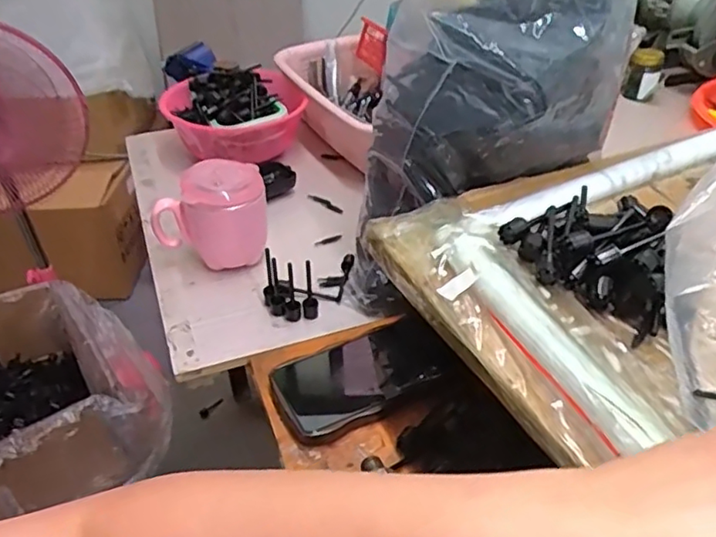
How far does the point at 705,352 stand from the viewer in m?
0.331

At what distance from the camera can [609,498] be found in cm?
18.6

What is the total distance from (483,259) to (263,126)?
1.399 feet

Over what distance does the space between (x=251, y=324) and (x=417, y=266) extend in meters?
0.218

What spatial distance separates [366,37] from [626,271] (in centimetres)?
64.0

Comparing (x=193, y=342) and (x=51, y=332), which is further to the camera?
(x=51, y=332)

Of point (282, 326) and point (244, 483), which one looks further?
point (282, 326)

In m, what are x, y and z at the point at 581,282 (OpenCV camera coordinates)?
(0.133, 0.009, 0.364)

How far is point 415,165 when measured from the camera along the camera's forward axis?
0.496m

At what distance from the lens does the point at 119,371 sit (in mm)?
1046

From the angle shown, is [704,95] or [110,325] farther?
[110,325]

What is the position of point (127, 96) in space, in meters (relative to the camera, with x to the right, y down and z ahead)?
(-0.595, -0.443, 1.533)

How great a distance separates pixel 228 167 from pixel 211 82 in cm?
24.2

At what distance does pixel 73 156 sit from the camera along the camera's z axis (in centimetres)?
102.6

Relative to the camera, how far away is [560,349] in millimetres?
319

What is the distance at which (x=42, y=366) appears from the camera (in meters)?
1.046

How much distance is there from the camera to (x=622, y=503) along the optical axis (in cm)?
18.3

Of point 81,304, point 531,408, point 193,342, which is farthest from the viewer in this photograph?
point 81,304

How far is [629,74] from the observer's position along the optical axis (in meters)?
0.917

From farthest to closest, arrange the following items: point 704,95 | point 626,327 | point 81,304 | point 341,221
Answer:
point 81,304 > point 704,95 > point 341,221 > point 626,327

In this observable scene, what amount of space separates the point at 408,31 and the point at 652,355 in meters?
0.304

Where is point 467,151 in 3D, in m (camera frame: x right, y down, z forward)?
(0.086, -0.093, 0.481)

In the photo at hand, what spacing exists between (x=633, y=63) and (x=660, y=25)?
0.105 metres
